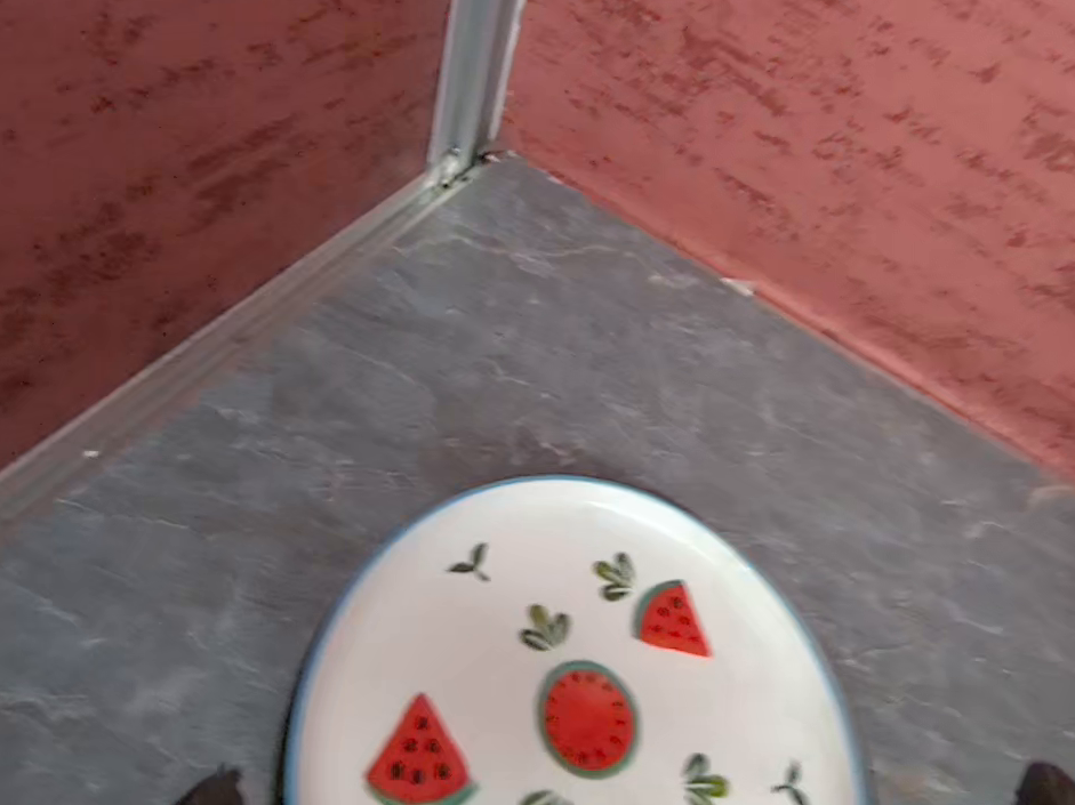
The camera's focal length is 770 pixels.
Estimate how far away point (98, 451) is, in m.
0.334
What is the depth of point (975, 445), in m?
0.514
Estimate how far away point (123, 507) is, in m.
0.313
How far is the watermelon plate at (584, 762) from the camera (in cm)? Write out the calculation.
Real size: about 20.9 cm
Edges: (285, 770), (865, 770)
Size in the image = 865 - 285 = 580 px
Depth = focal length * real size / size in the image = 770 * 20.9 / 580 = 27.7 cm
